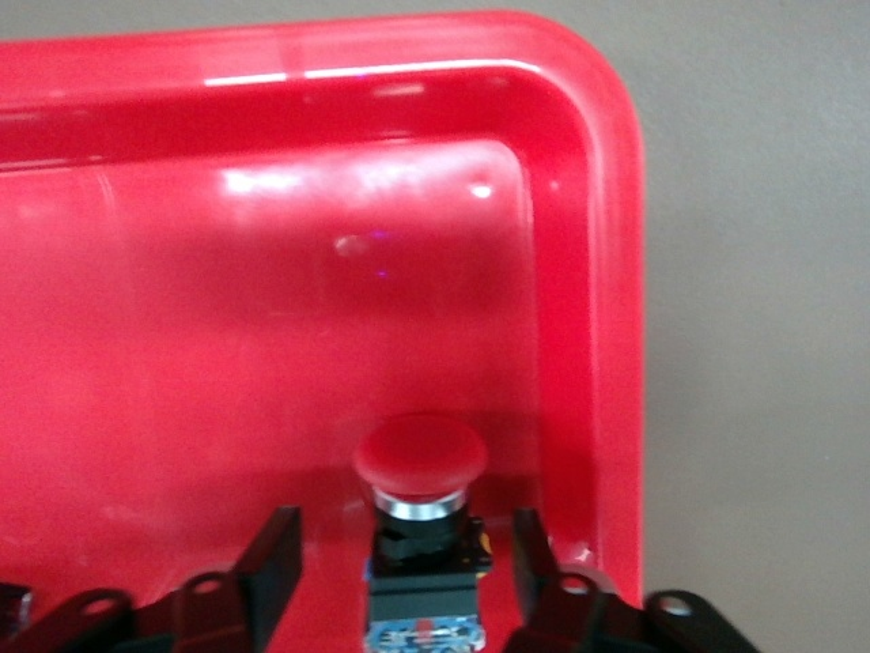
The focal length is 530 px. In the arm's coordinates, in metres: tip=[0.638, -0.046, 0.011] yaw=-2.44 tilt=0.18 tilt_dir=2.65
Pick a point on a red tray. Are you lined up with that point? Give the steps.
Red tray: at (282, 237)
Going straight down, the gripper lands at: (406, 531)
Error right in the picture ≈ -0.032 m
Error up in the picture ≈ 0.090 m
Picture right, in the arm's axes = (cos(yaw), sin(yaw)) = (cos(-2.44), sin(-2.44)) = (-0.764, -0.645)
Picture up, in the arm's axes = (-sin(yaw), cos(yaw)) = (0.645, -0.764)
Move = error right × picture right + error up × picture up = -0.032 × (-0.764, -0.645) + 0.090 × (0.645, -0.764) = (0.082, -0.048) m
Goal = tip + move = (0.638, -0.046) + (0.082, -0.048) = (0.720, -0.094) m
Length of the move = √(0.082² + (-0.048)²) = 0.095 m
Lined up (within 0.02 m)? 0.095 ≥ 0.02, so no
